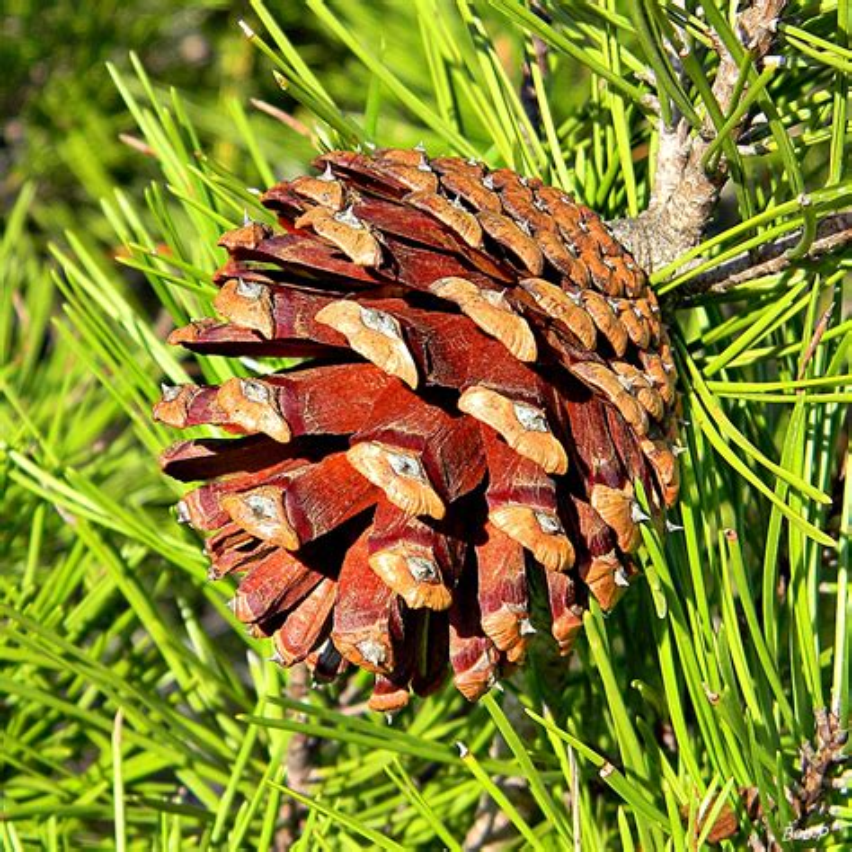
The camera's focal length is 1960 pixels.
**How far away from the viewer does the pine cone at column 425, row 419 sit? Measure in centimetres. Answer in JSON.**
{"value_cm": 25.7}

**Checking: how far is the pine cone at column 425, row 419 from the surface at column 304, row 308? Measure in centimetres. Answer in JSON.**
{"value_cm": 2.2}

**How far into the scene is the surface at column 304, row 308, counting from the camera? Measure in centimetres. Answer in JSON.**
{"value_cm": 26.0}

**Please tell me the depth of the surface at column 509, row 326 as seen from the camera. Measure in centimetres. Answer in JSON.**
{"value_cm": 25.3}

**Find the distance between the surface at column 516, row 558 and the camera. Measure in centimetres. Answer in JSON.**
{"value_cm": 25.8}

